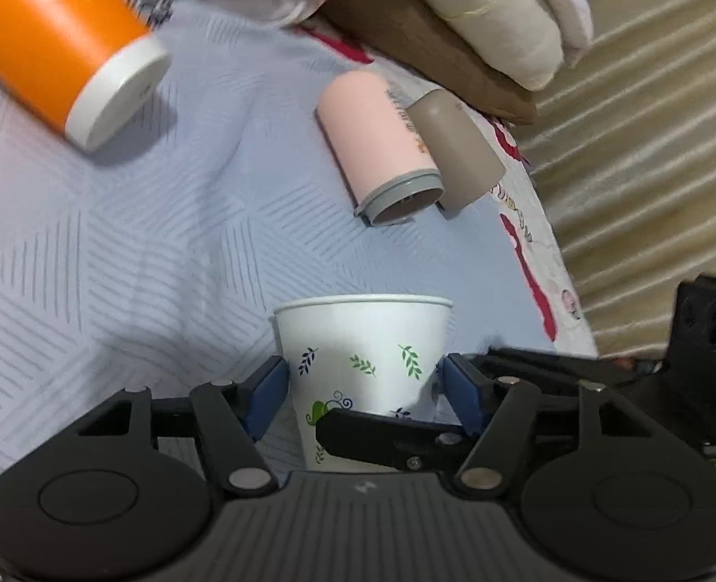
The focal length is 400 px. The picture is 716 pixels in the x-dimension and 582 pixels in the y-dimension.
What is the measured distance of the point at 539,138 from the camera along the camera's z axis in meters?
1.146

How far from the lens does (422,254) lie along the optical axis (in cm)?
33.0

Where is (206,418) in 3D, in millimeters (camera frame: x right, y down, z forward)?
(-34, 29, 82)

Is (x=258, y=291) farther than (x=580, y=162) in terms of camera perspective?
No

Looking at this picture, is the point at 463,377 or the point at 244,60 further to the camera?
the point at 244,60

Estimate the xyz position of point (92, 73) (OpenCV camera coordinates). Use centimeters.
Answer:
(-10.6, -8.4, 11.2)

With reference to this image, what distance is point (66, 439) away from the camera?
0.202ft

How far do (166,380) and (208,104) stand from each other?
0.555ft

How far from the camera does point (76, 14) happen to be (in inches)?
3.91

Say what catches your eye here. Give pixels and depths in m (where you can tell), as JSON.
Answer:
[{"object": "pale blue bedspread", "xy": [92, 262], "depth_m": 0.141}, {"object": "orange cup", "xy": [45, 34]}, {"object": "brown cup", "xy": [456, 151], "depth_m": 0.335}, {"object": "pink cup", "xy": [373, 140], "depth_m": 0.254}]

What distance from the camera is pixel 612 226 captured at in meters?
0.928

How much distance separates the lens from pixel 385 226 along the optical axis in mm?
305

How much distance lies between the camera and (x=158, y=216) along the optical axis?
169 millimetres

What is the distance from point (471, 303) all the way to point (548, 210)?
0.910 m

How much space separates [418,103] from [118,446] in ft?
1.135

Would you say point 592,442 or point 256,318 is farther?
point 256,318

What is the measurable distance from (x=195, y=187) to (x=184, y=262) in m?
0.046

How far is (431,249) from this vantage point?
343mm
